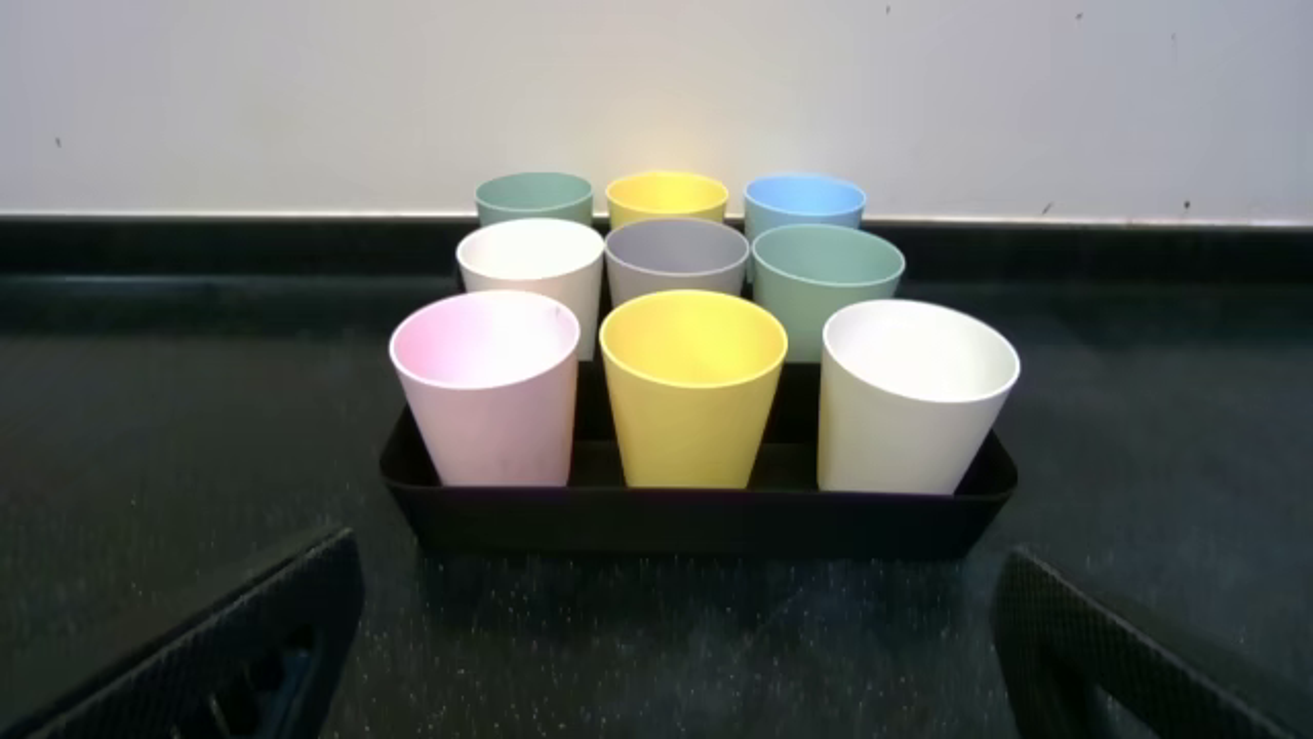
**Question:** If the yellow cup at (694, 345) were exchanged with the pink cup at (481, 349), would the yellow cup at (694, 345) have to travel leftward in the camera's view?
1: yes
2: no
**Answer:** 1

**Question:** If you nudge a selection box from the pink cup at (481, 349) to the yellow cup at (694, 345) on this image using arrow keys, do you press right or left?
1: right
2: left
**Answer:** 1

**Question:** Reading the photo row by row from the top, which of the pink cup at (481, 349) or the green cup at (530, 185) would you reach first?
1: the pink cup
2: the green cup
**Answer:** 2

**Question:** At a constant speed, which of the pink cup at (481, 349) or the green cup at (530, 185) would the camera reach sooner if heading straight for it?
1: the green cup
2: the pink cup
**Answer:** 2

